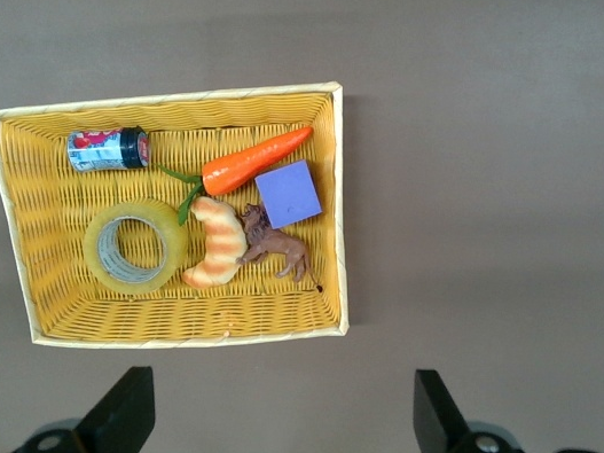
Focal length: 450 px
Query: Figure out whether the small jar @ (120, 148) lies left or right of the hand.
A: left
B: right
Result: A
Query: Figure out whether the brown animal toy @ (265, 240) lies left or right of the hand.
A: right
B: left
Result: B
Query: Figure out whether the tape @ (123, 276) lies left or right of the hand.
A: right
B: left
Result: B
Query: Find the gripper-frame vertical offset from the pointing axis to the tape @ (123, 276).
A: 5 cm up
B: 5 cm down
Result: B
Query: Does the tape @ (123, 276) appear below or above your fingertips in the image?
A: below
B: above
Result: B
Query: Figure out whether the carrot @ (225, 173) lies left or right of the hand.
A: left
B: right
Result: A
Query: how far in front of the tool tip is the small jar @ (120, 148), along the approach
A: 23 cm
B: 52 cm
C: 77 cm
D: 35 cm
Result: D
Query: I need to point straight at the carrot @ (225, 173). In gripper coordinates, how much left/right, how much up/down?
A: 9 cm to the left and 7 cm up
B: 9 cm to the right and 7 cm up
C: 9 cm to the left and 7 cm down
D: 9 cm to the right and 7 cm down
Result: A
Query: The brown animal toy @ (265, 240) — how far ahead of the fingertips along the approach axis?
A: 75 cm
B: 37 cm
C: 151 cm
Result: B
